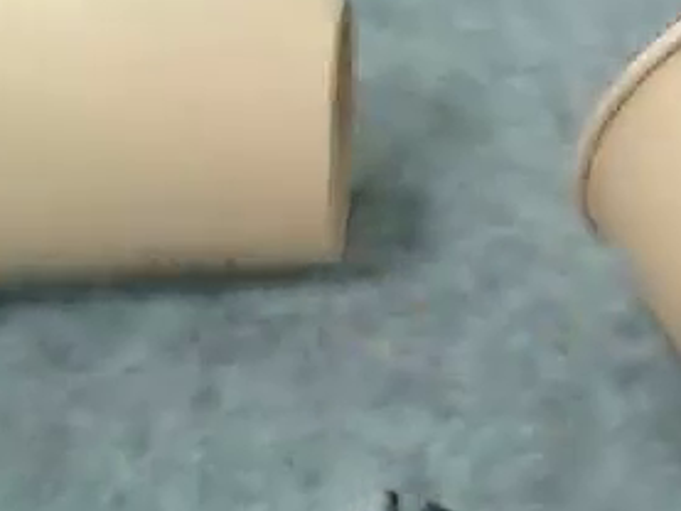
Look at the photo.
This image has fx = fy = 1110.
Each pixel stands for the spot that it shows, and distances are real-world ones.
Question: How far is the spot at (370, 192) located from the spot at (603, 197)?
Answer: roughly 7.4cm

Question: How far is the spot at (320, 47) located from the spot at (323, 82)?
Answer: roughly 0.7cm

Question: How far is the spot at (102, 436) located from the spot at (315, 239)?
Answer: roughly 5.8cm

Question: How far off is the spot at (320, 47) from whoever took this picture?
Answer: It's about 19.9cm away.

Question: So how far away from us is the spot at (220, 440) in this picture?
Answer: It's roughly 21.6cm from the lens.

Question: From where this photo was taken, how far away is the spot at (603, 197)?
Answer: Close to 18.0cm.

